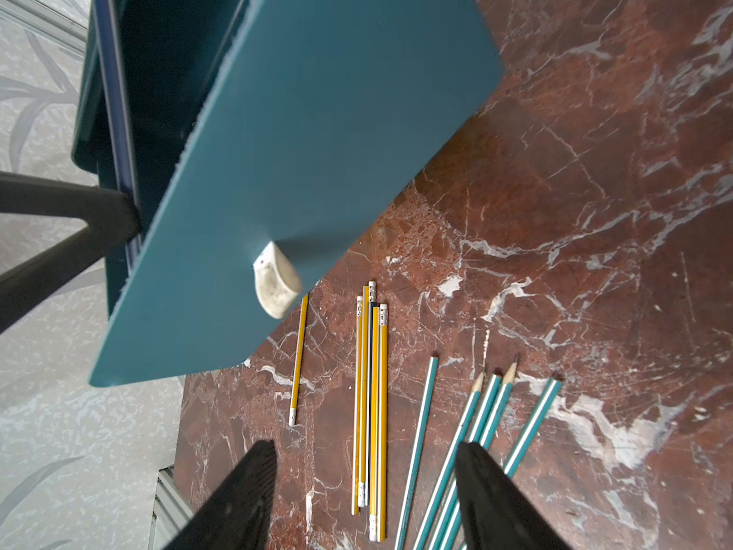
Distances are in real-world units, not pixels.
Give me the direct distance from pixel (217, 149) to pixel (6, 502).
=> 74.2 cm.
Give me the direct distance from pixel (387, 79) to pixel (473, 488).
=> 10.0 cm.
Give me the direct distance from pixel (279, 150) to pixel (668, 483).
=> 23.7 cm.
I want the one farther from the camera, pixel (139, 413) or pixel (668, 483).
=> Pixel (139, 413).
